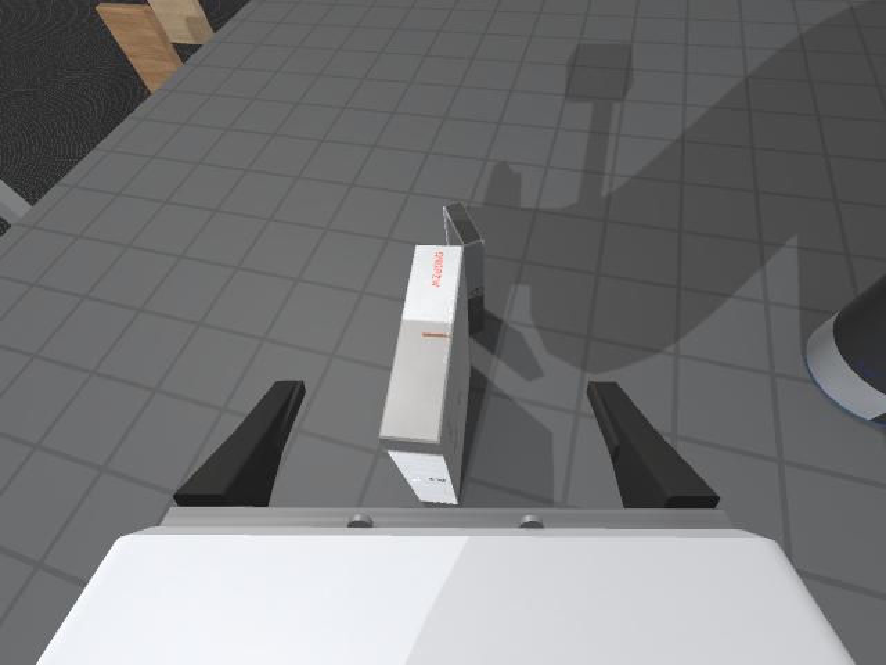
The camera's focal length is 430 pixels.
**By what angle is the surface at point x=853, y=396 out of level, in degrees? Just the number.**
90

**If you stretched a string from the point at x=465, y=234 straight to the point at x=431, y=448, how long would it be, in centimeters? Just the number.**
11.1

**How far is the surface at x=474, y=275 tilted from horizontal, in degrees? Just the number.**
90

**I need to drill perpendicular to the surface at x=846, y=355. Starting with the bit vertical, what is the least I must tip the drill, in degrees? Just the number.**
90

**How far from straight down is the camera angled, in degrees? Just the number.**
32

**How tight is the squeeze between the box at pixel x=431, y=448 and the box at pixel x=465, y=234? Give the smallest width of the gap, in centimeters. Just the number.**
2.0

